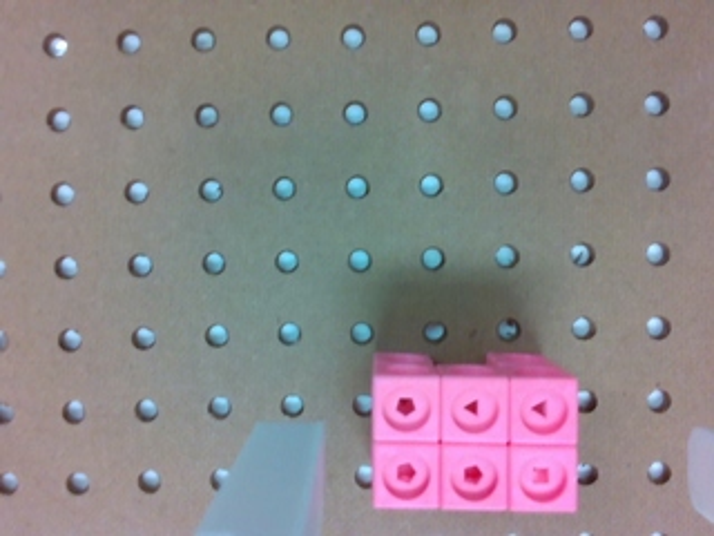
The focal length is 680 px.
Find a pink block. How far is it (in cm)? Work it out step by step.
Pixel: (404, 481)
Endpoints: (373, 475), (438, 475)
Span in the image = 438 - 373 = 65 px
Actual span ≈ 1.8 cm
Distance = focal length * actual span / span in the image = 680 * 1.8 / 65 = 18.8 cm
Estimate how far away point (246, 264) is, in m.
0.230
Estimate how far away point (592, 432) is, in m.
0.230
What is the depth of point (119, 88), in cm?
23.0
